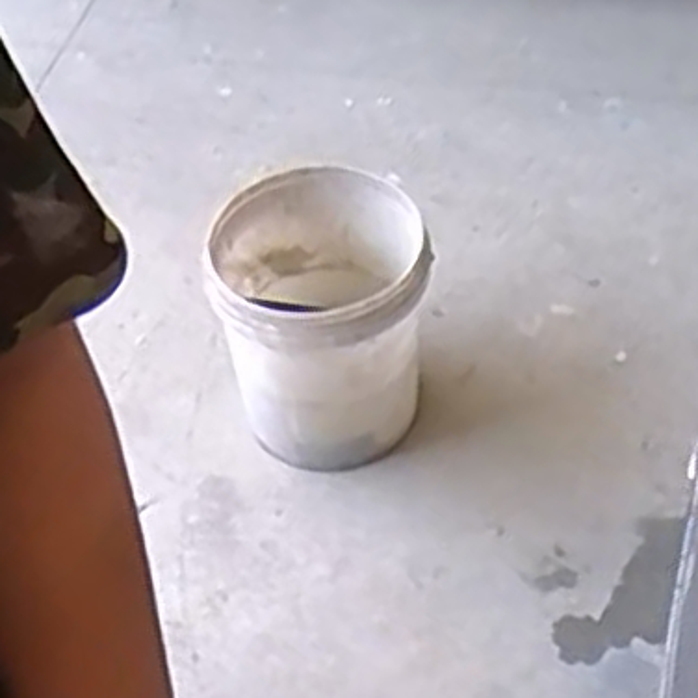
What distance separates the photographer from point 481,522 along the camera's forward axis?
156.3cm

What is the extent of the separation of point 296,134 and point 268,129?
0.056 m

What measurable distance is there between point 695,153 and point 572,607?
2.840 feet

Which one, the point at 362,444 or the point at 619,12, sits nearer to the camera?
the point at 362,444

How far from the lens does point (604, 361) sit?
5.714 feet

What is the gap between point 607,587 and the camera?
149.2 cm

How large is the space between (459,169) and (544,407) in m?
0.525

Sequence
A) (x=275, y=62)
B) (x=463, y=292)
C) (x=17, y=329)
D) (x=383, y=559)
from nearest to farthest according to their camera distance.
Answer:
1. (x=17, y=329)
2. (x=383, y=559)
3. (x=463, y=292)
4. (x=275, y=62)

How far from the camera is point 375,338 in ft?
4.815

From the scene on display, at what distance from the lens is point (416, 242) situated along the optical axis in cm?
155.4

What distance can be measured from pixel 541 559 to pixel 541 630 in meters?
0.101

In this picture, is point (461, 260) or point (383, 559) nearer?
point (383, 559)

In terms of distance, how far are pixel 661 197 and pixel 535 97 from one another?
0.363 meters

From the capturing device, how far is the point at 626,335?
5.792 ft

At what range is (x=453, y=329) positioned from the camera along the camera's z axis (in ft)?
5.866

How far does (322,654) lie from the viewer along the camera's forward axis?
1461 mm

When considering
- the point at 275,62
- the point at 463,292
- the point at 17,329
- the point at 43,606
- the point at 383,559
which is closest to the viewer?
the point at 17,329

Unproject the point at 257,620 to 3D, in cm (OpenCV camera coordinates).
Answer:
(-11.7, 34.6, 148.4)

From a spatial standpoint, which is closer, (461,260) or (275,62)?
(461,260)

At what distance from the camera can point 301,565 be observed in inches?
60.57

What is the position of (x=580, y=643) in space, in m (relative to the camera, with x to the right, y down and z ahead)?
(0.285, 0.362, 1.446)

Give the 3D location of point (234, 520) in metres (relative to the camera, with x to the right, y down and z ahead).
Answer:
(-0.155, 0.232, 1.570)

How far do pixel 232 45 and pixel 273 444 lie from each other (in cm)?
97.4
